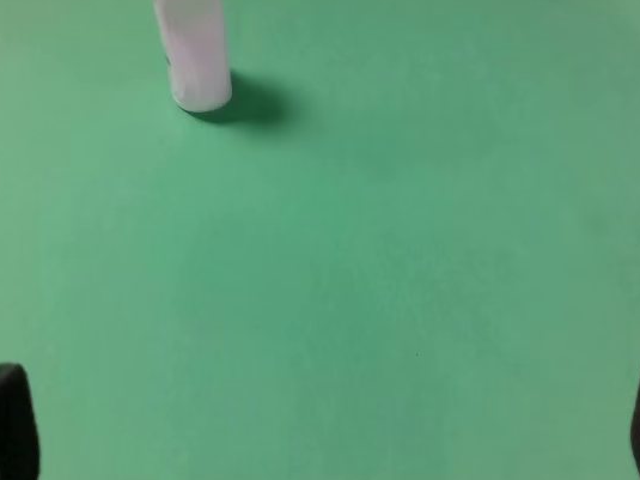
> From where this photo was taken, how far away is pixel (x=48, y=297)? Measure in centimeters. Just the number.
37.8
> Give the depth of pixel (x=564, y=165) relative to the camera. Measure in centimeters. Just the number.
44.1
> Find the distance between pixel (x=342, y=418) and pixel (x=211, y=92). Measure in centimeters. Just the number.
20.6
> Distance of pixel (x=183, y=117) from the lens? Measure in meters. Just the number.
0.445
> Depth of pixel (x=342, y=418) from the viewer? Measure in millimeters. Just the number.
354
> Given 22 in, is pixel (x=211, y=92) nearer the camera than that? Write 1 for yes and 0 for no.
1
